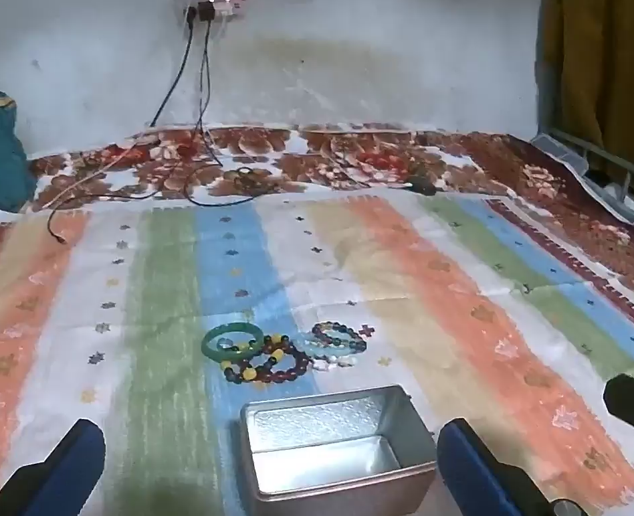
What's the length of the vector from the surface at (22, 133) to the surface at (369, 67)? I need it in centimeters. Around 106.0 cm, point to point.
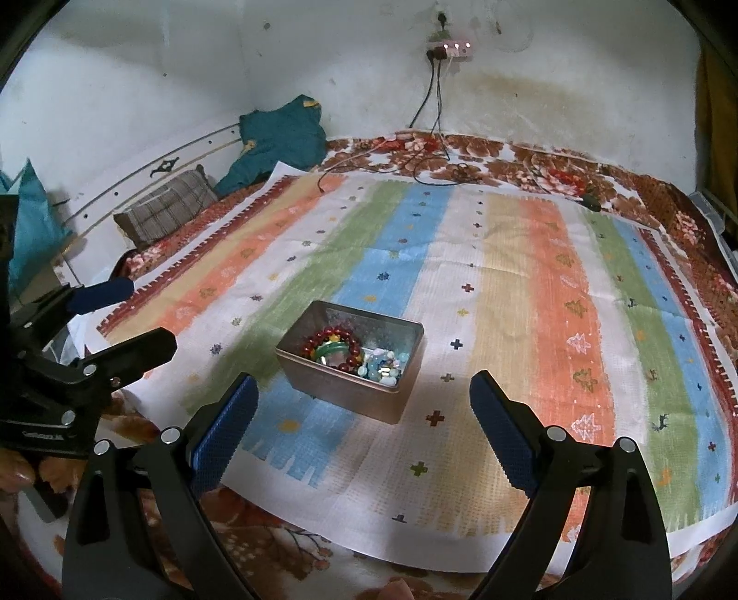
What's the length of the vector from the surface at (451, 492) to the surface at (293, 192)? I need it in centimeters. Around 87.7 cm, point to point.
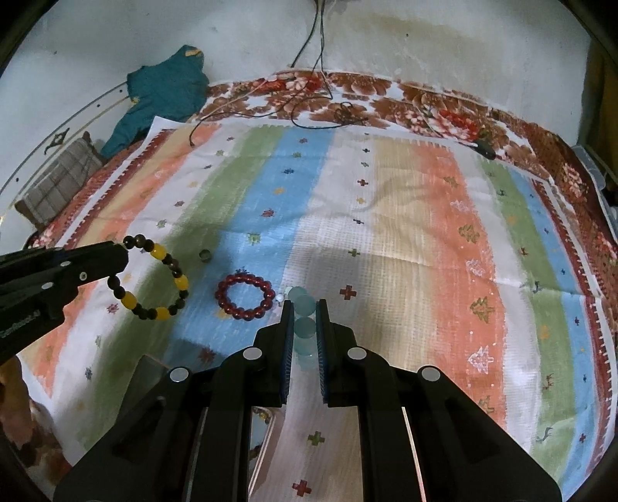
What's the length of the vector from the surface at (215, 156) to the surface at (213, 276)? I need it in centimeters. Around 33.8 cm, point to point.
